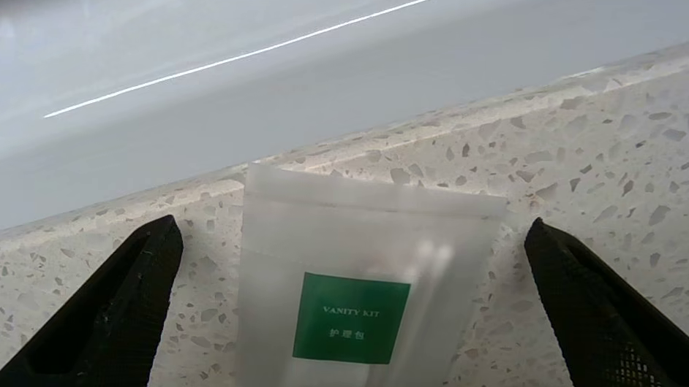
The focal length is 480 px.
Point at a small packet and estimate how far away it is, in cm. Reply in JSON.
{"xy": [366, 251], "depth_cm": 13.0}
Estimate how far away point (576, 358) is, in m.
0.10
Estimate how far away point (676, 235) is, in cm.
13.2
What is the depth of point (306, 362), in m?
0.15
